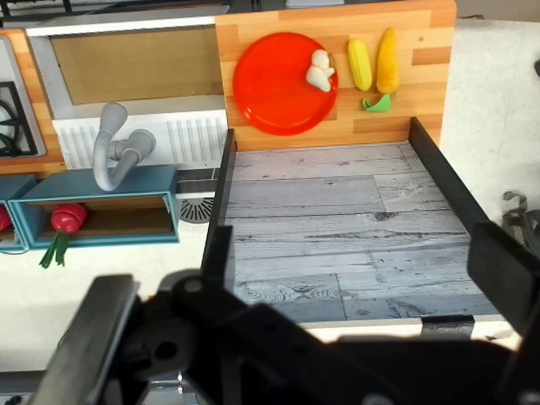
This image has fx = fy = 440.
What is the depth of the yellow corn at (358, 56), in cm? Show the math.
Real size: about 8.4 cm
Edges: (355, 38), (365, 90)
Apparent size = sqrt((365 - 355)^2 + (90 - 38)^2) = 53 px
Distance from the camera = focal length * real size / apparent size = 440 * 8.4 / 53 = 69.7 cm
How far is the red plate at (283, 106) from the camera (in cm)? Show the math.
Real size: about 17.2 cm
Edges: (260, 38), (307, 129)
Apparent size = sqrt((307 - 260)^2 + (129 - 38)^2) = 102 px
Distance from the camera = focal length * real size / apparent size = 440 * 17.2 / 102 = 74.2 cm
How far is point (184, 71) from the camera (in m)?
0.84
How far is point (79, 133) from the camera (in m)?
0.82
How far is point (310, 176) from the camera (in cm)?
71.2
